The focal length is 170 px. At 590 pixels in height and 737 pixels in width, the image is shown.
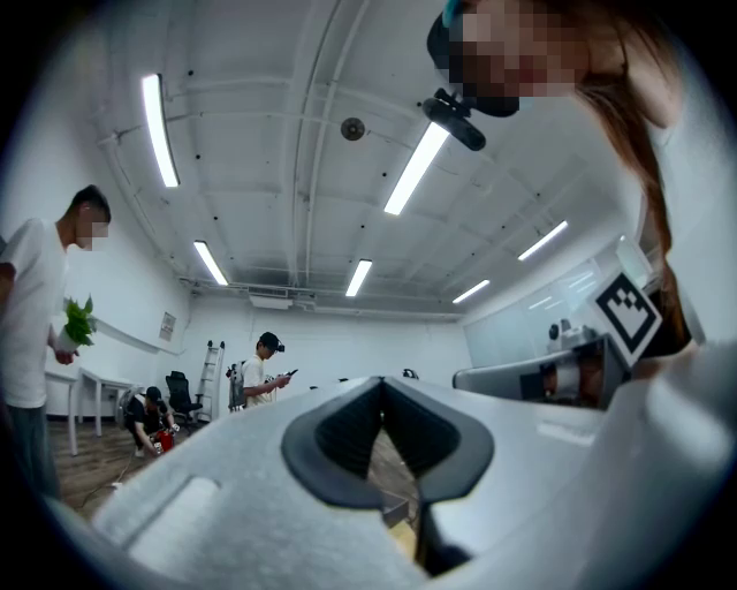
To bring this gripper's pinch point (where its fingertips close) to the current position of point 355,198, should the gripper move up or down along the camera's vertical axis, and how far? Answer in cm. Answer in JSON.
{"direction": "up", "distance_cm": 139.2}

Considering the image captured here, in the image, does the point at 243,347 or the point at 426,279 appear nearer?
the point at 243,347

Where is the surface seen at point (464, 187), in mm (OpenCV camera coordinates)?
(1405, -1623, 2275)

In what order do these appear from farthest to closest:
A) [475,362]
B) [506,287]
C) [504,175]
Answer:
[475,362], [506,287], [504,175]

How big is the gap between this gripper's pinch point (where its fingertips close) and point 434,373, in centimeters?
482.0

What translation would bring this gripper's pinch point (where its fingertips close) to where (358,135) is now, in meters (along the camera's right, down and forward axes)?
(-0.124, -1.244, 0.943)

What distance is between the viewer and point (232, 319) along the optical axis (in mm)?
3092

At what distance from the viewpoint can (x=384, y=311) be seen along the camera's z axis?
4088 mm

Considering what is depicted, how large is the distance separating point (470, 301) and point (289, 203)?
538.0 cm

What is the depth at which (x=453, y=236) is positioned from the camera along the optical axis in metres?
3.264

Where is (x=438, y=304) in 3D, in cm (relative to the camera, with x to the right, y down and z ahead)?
(190.5, 38.5, 496.4)

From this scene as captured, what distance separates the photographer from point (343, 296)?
3.972 meters

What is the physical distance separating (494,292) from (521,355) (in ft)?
6.050

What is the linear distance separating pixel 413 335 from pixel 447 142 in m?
4.154

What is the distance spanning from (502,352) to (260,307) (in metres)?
6.085

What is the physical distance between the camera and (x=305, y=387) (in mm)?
3069

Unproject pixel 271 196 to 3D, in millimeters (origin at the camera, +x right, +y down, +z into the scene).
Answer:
(-1371, -1276, 1952)

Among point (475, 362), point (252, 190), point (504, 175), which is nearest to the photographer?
point (252, 190)

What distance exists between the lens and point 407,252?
357.2 centimetres

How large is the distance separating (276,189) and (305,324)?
2.721 m

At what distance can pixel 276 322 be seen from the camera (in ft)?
11.322

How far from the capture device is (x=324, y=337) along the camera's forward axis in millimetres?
3680

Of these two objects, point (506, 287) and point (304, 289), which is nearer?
point (304, 289)

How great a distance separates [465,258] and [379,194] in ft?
9.180

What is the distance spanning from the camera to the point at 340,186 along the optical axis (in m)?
2.103

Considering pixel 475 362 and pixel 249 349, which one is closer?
pixel 249 349

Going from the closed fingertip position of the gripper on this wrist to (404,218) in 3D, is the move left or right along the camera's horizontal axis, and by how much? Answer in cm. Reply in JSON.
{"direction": "right", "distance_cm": 50.8}
